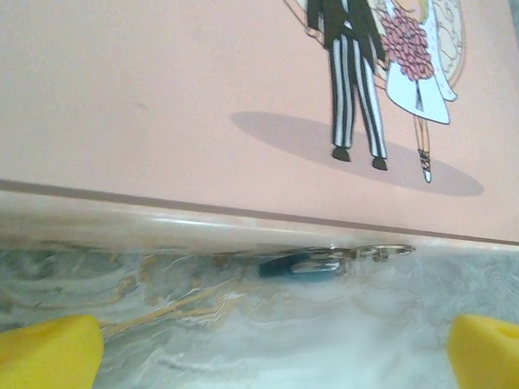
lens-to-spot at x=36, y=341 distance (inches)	2.9
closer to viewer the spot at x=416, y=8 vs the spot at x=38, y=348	spot at x=38, y=348
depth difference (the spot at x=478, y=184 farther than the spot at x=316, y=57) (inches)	1.4
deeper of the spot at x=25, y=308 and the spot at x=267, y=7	spot at x=25, y=308
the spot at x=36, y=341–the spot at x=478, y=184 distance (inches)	5.6
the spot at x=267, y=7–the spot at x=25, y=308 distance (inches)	4.6
